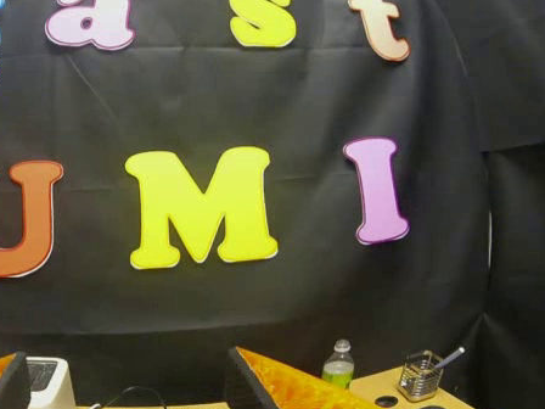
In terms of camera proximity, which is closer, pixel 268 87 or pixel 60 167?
pixel 60 167

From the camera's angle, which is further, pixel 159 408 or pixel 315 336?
pixel 315 336

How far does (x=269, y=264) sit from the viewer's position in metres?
0.92

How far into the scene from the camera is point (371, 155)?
1006mm

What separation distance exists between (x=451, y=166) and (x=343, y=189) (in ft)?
1.32

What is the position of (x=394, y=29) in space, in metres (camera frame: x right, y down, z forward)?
(0.428, -0.584, 1.071)

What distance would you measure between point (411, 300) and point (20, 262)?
102.6 cm

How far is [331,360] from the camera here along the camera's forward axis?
704 millimetres

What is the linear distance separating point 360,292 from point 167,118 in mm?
693

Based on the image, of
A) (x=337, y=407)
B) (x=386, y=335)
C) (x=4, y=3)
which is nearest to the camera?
(x=337, y=407)

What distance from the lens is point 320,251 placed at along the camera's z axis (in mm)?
960

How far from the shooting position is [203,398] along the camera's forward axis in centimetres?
86.1

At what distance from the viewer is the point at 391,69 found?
105.6 centimetres

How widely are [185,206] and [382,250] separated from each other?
0.54 meters

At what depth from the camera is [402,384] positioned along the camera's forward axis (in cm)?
79.4

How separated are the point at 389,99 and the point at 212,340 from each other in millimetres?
851

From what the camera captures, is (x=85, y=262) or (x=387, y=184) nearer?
(x=85, y=262)

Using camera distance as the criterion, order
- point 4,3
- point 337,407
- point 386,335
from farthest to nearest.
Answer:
1. point 386,335
2. point 4,3
3. point 337,407

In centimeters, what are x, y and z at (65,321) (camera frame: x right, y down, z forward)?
(-44.0, 30.9, 74.1)

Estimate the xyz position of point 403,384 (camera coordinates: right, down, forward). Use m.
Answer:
(0.342, 0.455, 0.789)

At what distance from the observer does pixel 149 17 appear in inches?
31.55

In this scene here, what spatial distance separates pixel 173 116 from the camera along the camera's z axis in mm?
830

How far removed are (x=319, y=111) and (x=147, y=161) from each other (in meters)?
0.45
